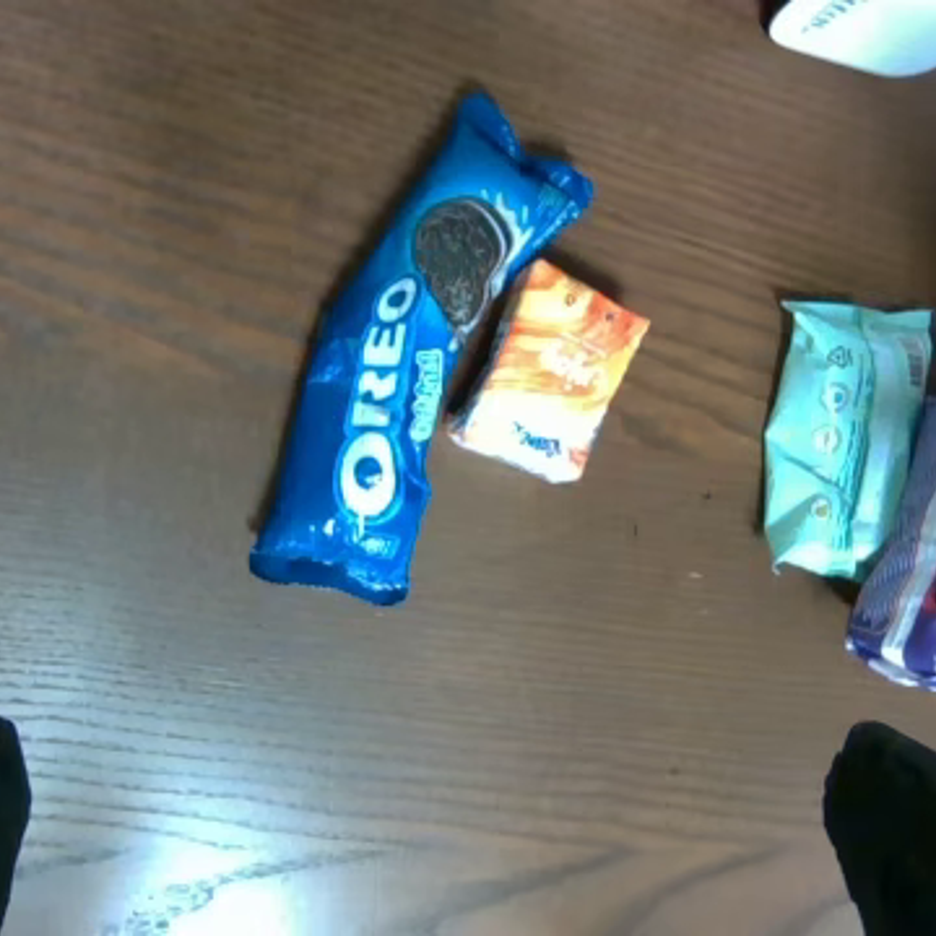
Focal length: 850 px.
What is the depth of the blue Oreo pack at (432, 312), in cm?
31.9
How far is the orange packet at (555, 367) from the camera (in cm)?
31.6
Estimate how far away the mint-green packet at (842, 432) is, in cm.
37.4
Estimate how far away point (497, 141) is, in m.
0.32
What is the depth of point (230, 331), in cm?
31.2
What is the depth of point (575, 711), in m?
0.37
